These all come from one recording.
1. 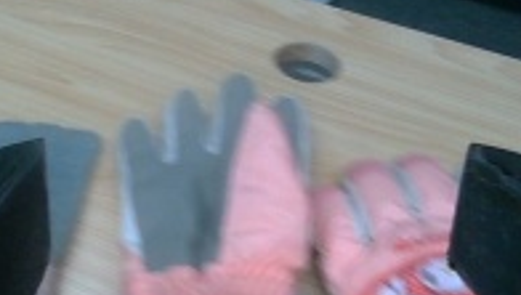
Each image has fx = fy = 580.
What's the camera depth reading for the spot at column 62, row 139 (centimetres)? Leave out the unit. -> 33.9
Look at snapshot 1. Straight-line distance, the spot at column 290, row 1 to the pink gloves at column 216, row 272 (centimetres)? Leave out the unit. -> 30.3
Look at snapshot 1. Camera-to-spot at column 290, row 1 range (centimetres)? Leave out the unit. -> 49.4
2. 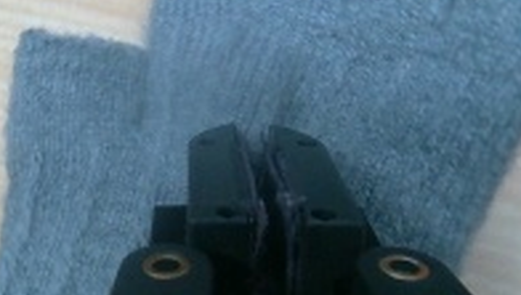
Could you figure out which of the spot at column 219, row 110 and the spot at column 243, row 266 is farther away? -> spot at column 219, row 110
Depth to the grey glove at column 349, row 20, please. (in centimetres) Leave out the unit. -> 11.8
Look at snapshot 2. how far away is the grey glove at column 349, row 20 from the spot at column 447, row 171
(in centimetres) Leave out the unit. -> 3.5
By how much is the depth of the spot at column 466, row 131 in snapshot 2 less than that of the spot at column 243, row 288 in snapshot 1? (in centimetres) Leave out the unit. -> 13.1
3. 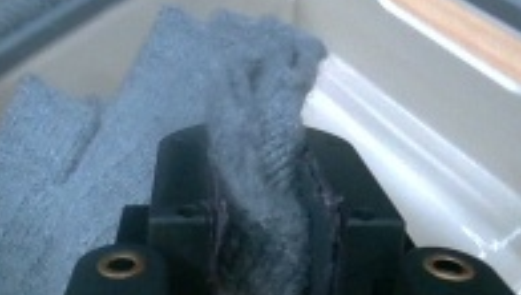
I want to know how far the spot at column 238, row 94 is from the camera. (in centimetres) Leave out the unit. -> 11.0
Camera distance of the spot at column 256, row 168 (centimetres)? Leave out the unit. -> 9.8
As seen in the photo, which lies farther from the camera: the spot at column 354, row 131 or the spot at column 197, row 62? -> spot at column 354, row 131
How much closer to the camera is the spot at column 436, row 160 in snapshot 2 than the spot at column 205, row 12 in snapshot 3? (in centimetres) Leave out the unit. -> 15.0
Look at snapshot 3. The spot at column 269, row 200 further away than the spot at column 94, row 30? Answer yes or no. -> No
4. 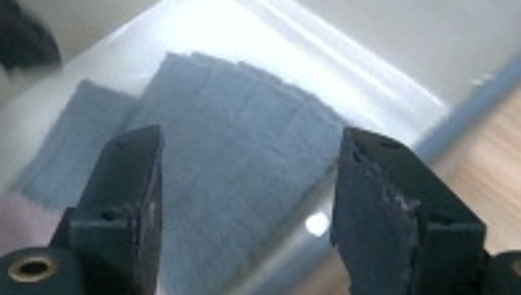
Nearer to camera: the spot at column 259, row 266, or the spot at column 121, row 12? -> spot at column 259, row 266
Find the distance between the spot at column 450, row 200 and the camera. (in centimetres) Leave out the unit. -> 8.2
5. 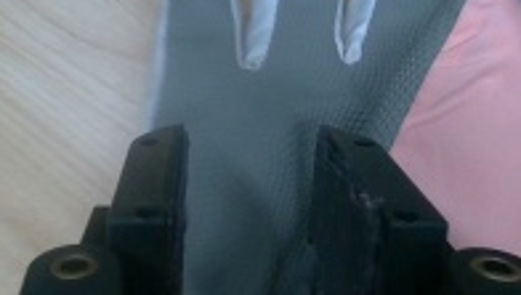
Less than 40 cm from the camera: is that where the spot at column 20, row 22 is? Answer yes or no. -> Yes
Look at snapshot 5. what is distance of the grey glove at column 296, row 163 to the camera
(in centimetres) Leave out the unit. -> 11.9
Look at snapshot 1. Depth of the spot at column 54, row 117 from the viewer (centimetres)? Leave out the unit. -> 36.4
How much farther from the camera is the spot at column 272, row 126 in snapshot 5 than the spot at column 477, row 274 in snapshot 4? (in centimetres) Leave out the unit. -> 5.7
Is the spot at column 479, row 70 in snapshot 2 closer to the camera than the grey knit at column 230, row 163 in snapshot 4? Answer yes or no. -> Yes
